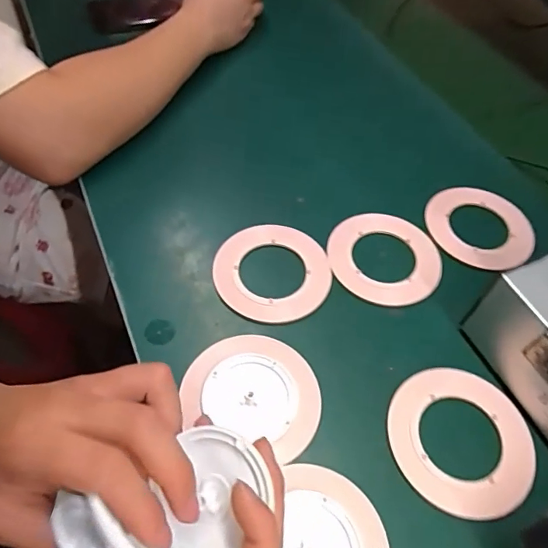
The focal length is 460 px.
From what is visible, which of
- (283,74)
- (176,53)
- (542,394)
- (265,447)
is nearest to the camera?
(265,447)

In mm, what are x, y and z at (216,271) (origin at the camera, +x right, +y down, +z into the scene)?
(-50, -2, 399)

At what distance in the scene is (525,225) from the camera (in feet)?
1.464

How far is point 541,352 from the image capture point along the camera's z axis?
0.312 metres

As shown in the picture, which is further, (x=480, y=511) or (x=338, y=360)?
(x=338, y=360)

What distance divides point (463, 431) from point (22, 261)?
58.7 cm

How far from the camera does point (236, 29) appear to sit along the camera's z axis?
57.7 centimetres

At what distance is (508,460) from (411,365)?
90 millimetres

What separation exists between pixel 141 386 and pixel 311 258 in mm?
221

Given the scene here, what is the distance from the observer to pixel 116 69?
48.4 centimetres

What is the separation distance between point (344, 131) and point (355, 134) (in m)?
0.017

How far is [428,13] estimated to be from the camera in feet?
2.603

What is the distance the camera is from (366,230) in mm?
437

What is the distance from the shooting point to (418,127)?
2.026ft

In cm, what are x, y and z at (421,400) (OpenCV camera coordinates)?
(11.1, 9.6, 34.6)

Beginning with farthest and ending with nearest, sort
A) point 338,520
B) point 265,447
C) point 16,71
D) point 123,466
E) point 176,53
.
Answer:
point 176,53 → point 16,71 → point 338,520 → point 265,447 → point 123,466

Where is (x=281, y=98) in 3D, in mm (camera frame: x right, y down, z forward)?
(10, -237, 620)

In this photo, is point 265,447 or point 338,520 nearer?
point 265,447

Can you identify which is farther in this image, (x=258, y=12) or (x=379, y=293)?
(x=258, y=12)

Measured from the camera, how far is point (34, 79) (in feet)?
1.315

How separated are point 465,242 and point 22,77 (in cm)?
42.4

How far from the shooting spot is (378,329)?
1.253 feet

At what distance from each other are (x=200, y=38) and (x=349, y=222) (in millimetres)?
313
